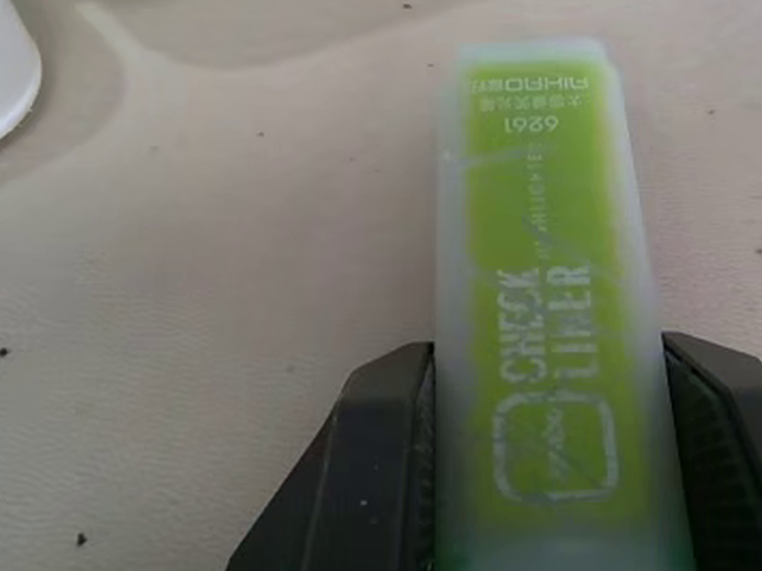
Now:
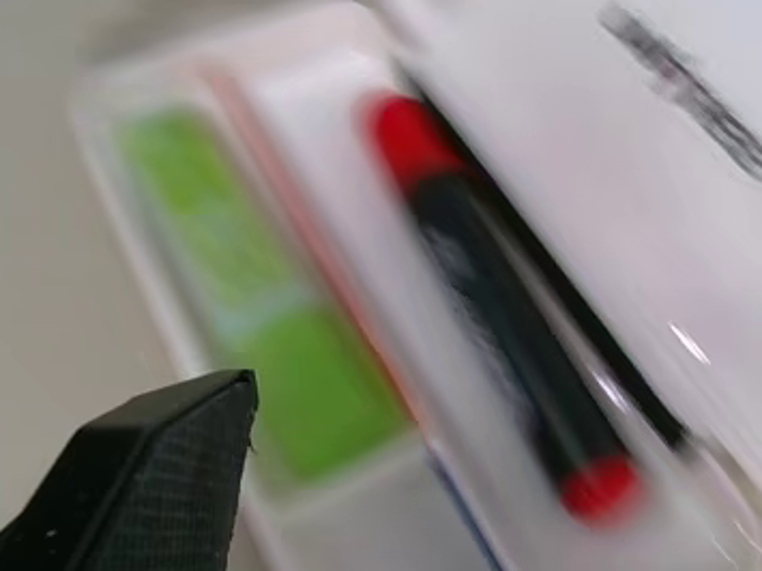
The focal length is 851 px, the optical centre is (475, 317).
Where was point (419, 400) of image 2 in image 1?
out of view
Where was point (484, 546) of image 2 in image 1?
out of view
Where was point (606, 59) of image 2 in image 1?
out of view
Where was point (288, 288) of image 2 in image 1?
out of view
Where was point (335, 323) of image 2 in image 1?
out of view
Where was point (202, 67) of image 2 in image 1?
out of view
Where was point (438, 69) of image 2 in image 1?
out of view
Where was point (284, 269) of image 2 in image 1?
out of view
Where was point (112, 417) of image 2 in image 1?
on the gripper
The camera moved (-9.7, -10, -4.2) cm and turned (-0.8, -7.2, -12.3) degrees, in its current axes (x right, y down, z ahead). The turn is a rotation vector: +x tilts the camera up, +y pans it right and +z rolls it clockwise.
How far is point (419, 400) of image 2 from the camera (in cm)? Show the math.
Match in image 1: out of view, so can't triangulate
Depth by eye ≈ 19.7 cm
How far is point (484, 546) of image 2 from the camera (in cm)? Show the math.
Match in image 1: out of view, so can't triangulate
Depth by eye ≈ 17.8 cm
